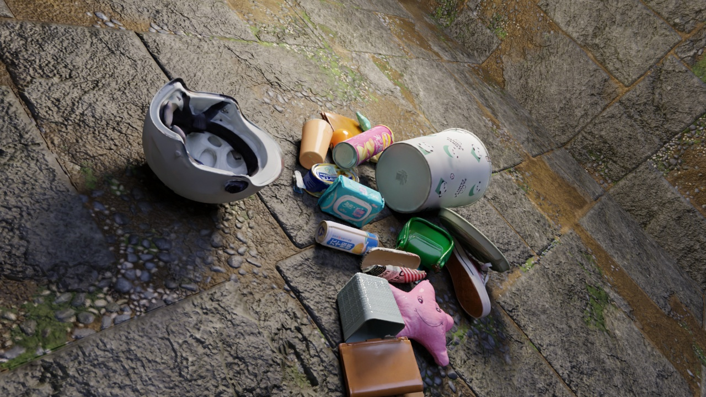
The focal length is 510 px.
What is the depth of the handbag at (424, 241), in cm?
121.1
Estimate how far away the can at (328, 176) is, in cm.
120.4
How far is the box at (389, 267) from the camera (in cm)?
111.4
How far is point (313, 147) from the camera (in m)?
1.207
